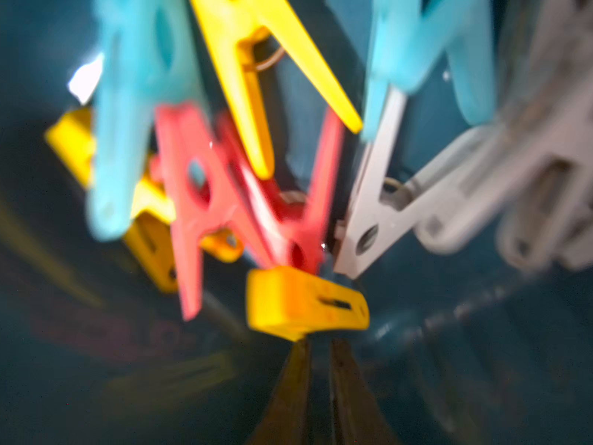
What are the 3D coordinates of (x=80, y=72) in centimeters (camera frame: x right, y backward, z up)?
(-5.9, -7.3, 3.9)

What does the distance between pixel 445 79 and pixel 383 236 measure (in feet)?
0.149

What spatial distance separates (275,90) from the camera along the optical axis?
71 mm

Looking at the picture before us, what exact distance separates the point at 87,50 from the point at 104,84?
0.86 inches

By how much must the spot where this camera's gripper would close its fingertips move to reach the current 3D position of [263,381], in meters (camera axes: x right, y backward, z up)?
(-0.026, -0.018, -0.015)

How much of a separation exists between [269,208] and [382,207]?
0.035 meters

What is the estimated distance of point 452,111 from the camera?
68 mm

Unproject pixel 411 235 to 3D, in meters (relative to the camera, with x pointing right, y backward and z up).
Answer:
(0.042, -0.088, -0.004)

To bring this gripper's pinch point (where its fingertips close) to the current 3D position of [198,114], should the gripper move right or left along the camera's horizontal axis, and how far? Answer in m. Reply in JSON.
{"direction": "left", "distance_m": 0.037}

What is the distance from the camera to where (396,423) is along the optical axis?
11.7 centimetres

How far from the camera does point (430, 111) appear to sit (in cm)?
6.9

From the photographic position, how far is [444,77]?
65 millimetres

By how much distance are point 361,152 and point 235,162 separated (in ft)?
0.123

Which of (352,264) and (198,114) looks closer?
(198,114)

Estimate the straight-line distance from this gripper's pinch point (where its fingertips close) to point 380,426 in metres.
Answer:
0.038

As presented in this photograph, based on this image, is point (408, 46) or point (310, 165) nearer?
point (408, 46)

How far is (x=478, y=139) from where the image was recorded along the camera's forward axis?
68 mm

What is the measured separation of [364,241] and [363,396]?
42 millimetres

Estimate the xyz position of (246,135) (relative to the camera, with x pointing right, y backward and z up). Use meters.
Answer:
(-0.013, -0.067, 0.022)

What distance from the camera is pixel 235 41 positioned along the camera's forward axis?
0.060m

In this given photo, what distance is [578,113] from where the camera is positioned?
0.056 meters

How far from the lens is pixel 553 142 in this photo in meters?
0.060

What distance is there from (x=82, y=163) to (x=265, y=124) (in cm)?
5.3
